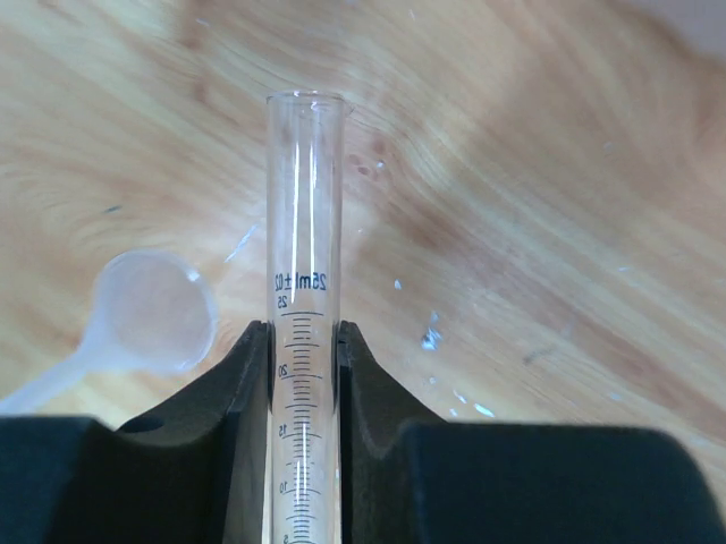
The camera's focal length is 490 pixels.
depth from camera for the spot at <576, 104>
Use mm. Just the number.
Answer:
187
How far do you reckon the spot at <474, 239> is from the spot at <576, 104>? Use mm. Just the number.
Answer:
62
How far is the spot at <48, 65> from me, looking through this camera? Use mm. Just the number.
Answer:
201
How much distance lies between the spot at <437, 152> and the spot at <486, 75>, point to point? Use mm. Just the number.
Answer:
33
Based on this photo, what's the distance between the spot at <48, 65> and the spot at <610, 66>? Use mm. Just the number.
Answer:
229
